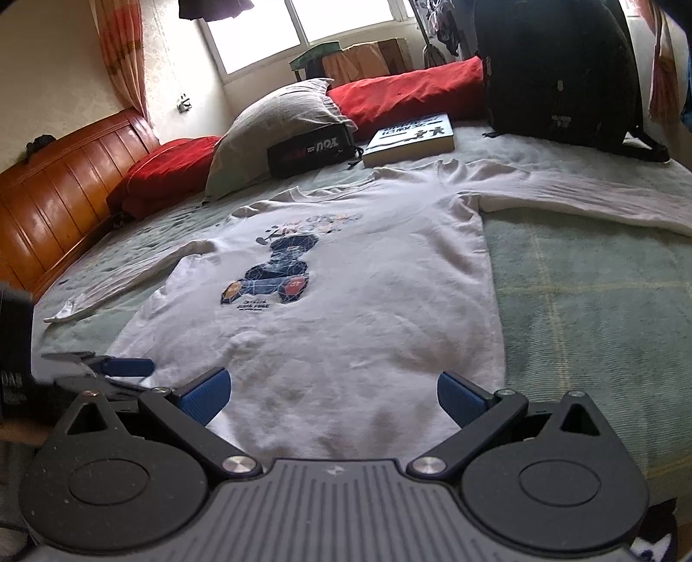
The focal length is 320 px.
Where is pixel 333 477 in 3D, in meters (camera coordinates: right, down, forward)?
(0.000, 0.034, 0.054)

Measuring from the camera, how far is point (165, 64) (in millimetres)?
1622

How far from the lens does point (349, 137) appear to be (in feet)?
2.160

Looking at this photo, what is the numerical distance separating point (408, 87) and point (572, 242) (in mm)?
813

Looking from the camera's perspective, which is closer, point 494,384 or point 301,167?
point 494,384

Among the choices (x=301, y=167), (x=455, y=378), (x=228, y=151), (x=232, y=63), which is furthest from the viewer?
(x=232, y=63)

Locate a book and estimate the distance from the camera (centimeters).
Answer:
[412, 138], 57.6 centimeters

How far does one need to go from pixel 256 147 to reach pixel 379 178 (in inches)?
16.56

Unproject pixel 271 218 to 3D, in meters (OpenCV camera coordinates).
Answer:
(-0.097, -0.119, 0.476)

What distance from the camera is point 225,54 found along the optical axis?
2093mm

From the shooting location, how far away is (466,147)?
1.667 ft

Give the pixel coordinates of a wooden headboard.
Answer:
(56, 204)

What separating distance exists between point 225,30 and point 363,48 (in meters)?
1.493

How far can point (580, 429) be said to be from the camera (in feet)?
0.211

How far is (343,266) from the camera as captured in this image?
30.8cm

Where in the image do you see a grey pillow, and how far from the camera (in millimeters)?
[282,126], 725 millimeters

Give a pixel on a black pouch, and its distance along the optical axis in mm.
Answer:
(311,147), 682 mm

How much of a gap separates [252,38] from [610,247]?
291.4 cm

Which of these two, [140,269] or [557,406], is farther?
[140,269]

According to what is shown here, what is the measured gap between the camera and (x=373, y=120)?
2.522 feet

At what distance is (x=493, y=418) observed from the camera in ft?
0.235

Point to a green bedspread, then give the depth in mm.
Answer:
(583, 302), 184 mm

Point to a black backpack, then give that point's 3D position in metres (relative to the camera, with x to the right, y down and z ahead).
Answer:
(558, 74), at (0.424, -0.423, 0.386)
